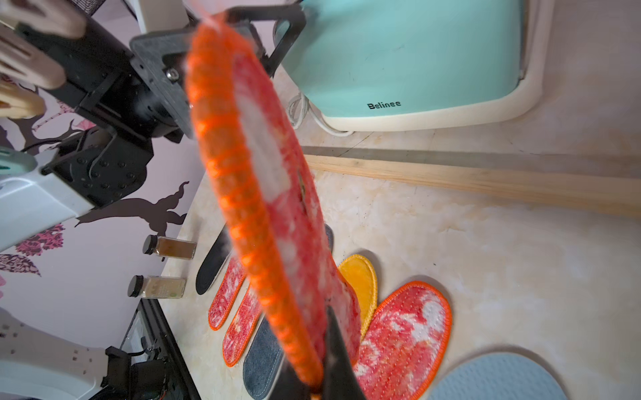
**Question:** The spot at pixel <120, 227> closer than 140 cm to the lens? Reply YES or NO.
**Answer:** YES

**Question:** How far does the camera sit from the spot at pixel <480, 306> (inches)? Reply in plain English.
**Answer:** From the viewpoint of this photo, the spot at pixel <480, 306> is 8.4 in away.

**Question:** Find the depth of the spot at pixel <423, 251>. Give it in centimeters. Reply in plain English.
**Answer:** From the viewpoint of this photo, the spot at pixel <423, 251> is 25.7 cm away.

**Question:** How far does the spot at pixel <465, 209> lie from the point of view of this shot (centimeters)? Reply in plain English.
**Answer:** The camera is separated from the spot at pixel <465, 209> by 24.4 cm.

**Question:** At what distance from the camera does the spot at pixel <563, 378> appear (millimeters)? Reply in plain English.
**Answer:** The distance from the camera to the spot at pixel <563, 378> is 171 mm.

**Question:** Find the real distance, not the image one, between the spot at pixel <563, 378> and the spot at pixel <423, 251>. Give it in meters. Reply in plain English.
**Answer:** The estimated distance from the spot at pixel <423, 251> to the spot at pixel <563, 378> is 0.128 m.

